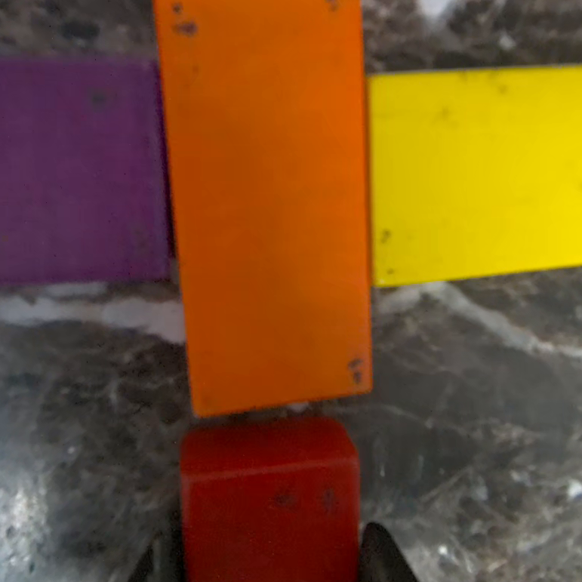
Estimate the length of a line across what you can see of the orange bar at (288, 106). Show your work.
Physical span ≈ 2.8 cm
Opposite edges: (165, 117), (363, 100)
Span in the image = √((363 - 165)² + (117 - 100)²) = 199 px
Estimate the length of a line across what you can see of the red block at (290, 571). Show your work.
Physical span ≈ 2.8 cm
Opposite edges: (187, 573), (357, 570)
Span in the image = √((357 - 187)² + (573 - 570)²) = 170 px
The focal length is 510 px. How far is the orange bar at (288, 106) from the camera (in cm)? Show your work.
Distance = focal length · physical span / span in the image = 510 · 2.8 / 199 = 7.2 cm
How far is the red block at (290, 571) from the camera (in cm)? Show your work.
Distance = focal length · physical span / span in the image = 510 · 2.8 / 170 = 8.4 cm
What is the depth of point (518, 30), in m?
0.090
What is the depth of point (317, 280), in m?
0.077
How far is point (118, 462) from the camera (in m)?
0.092
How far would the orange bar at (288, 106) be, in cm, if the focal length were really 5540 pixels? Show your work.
Distance = focal length · physical span / span in the image = 5540 · 2.8 / 199 = 77.9 cm
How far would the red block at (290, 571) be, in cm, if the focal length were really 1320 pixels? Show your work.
Distance = focal length · physical span / span in the image = 1320 · 2.8 / 170 = 21.7 cm
